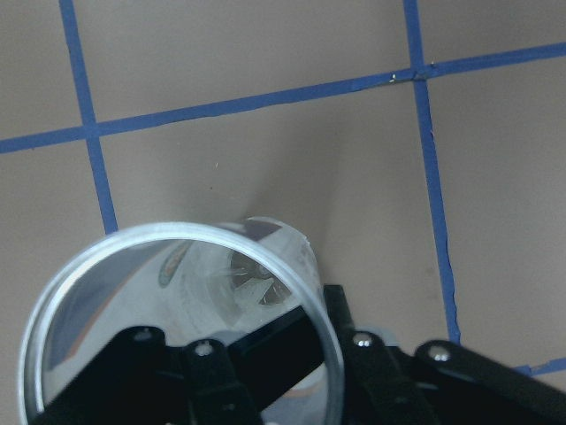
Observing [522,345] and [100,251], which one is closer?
[100,251]

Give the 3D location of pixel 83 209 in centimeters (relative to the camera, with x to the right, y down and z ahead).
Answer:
(-14.7, -0.1, 29.3)

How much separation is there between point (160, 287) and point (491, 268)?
0.232 m

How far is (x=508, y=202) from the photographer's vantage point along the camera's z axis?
0.300 metres

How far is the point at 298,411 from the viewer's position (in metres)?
0.152

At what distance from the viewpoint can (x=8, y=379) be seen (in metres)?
0.301

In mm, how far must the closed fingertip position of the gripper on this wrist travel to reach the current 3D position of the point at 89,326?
98

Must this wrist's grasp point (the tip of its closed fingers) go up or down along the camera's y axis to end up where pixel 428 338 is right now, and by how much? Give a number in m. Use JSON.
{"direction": "down", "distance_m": 0.056}

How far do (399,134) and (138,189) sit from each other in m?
0.189

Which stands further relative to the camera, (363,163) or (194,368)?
(363,163)

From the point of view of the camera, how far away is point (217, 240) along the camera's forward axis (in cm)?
15.5

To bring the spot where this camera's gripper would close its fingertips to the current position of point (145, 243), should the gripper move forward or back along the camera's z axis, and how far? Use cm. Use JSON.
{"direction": "forward", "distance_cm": 4.3}

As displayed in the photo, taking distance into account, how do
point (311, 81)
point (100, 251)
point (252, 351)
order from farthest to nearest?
point (311, 81) → point (100, 251) → point (252, 351)

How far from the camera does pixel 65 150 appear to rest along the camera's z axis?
11.43 inches

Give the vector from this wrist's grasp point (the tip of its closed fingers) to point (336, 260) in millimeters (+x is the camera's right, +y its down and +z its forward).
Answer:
(22, -3, 141)

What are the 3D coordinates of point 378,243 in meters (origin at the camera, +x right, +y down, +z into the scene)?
(0.064, 0.023, 0.300)

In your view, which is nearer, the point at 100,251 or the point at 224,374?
the point at 224,374

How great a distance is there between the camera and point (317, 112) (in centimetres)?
29.2

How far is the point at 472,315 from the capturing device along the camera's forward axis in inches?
12.04

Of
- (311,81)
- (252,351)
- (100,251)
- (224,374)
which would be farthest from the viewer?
(311,81)

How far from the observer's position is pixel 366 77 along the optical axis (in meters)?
0.290

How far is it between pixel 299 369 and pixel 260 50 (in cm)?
22.6

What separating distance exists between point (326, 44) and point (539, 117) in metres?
0.161

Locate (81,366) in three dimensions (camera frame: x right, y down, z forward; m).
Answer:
(-0.085, 0.063, 0.168)

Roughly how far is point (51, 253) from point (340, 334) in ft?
0.827

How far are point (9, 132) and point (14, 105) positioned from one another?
19 millimetres

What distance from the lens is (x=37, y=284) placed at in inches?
11.67
